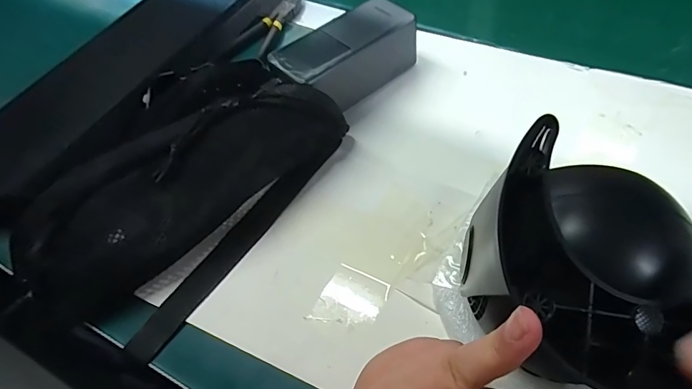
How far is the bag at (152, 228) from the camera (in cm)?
32.0
